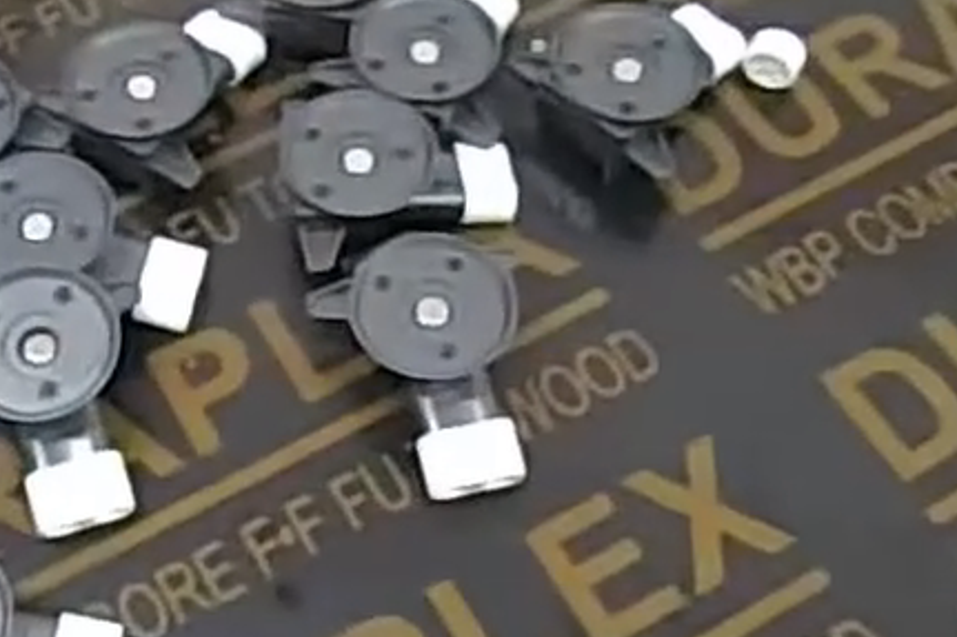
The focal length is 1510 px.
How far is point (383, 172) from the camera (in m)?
0.42
